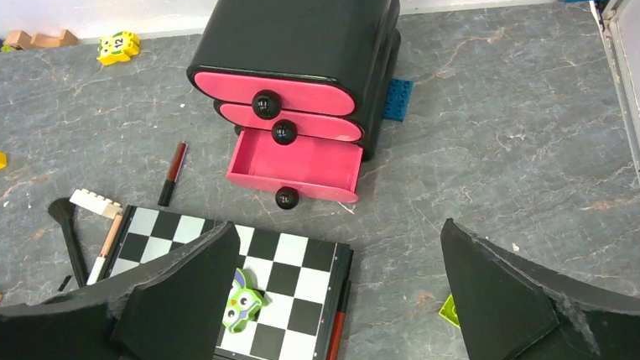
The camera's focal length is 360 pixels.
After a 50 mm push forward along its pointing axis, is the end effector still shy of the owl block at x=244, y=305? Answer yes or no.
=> yes
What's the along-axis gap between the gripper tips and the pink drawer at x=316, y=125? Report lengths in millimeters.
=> Moving straight along its axis, the tool tip reaches the level of the pink drawer at x=316, y=125 after 237 mm.
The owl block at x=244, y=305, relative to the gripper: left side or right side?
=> Compared with the jaws, the owl block at x=244, y=305 is off to the left.
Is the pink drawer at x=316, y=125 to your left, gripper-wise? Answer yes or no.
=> yes
